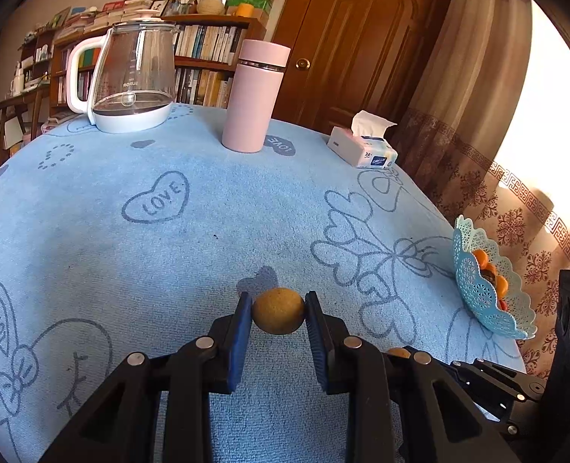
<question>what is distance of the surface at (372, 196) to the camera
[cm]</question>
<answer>32.4 cm</answer>
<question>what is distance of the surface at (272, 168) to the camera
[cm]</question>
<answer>29.0 cm</answer>
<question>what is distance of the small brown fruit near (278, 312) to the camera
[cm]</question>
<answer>10.8 cm</answer>
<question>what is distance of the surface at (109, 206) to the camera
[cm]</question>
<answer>16.2 cm</answer>
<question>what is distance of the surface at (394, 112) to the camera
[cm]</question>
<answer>107.7 cm</answer>
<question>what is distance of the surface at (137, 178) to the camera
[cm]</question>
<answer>19.8 cm</answer>
